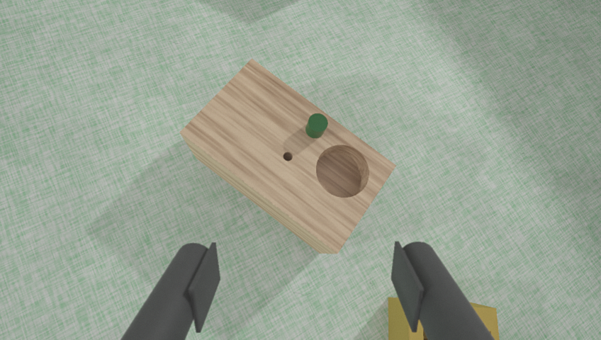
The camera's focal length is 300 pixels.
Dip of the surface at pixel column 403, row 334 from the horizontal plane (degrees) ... 90
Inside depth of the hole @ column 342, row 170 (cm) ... 2
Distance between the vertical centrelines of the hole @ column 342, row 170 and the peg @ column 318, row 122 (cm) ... 3
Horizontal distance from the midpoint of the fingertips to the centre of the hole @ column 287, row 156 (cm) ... 6
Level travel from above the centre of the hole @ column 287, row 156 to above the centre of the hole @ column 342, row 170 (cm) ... 4
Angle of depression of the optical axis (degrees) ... 73
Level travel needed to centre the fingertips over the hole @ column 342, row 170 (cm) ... 7
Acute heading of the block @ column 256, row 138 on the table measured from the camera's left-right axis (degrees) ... 37
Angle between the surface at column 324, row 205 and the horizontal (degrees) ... 0
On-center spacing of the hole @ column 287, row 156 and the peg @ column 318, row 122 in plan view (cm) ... 3
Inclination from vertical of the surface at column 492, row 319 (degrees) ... 90
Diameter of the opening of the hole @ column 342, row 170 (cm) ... 4
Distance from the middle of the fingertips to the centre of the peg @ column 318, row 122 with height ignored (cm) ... 8
